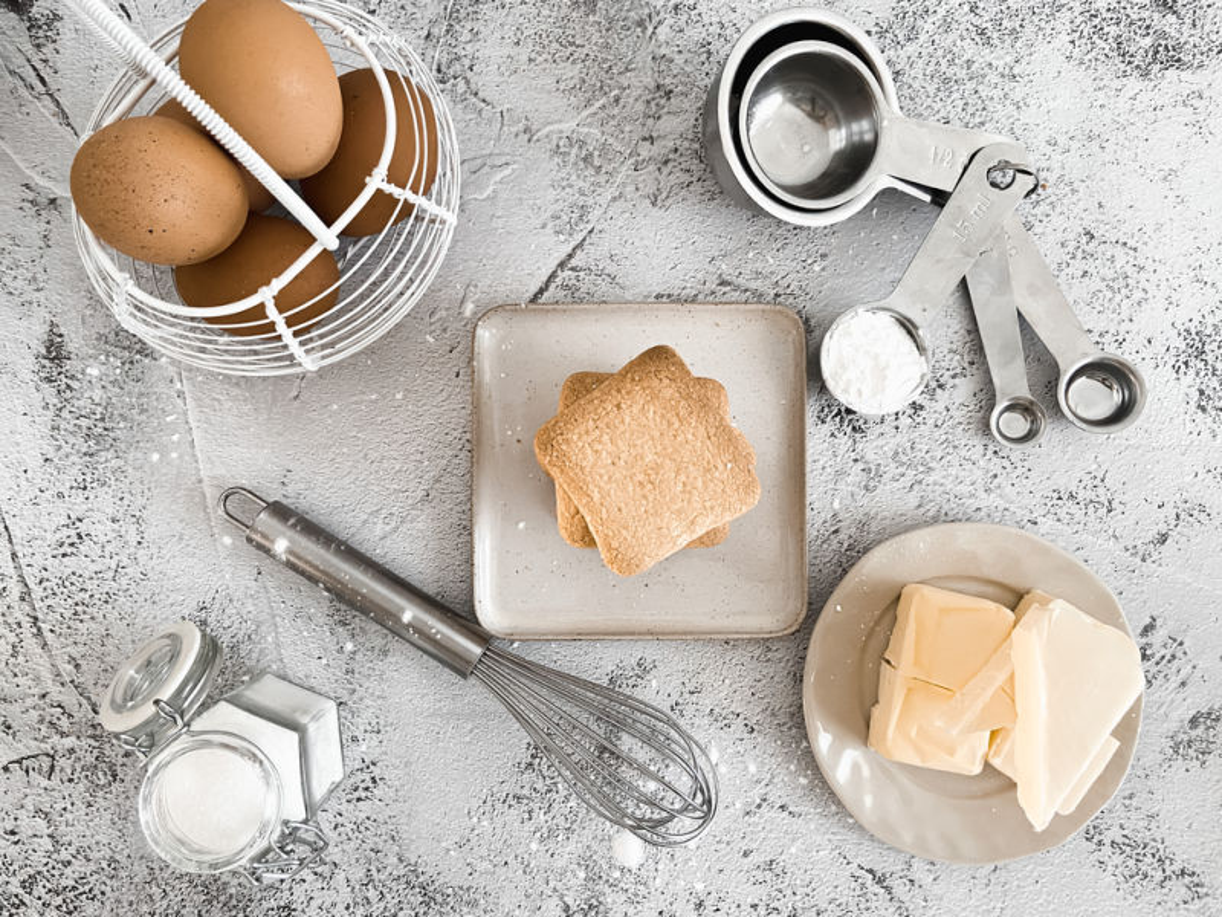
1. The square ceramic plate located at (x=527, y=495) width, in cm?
I'd estimate 13.0 centimetres.
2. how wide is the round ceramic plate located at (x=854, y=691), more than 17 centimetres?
no
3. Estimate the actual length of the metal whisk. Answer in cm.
22.6 centimetres end to end.
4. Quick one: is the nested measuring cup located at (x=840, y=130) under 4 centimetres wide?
no
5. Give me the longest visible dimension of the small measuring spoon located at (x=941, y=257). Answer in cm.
It comes to about 11.8 centimetres.
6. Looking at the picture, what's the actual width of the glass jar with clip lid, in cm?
I'd put it at 7.8 centimetres.
